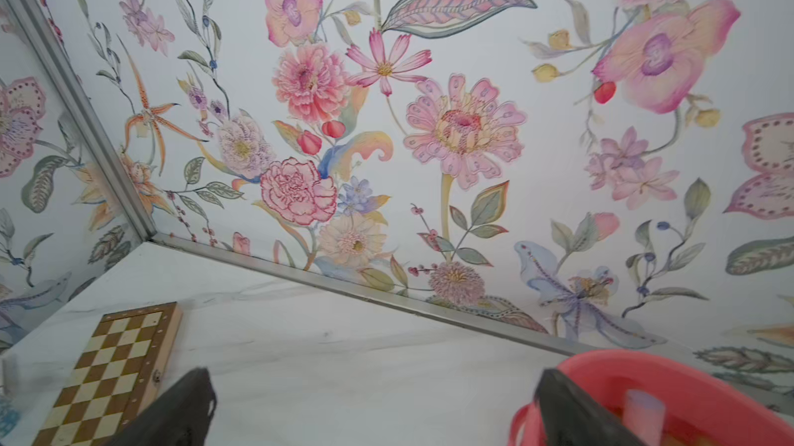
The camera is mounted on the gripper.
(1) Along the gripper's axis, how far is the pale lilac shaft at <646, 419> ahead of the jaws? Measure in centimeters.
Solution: about 10.5cm
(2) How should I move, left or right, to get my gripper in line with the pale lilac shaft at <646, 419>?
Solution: right
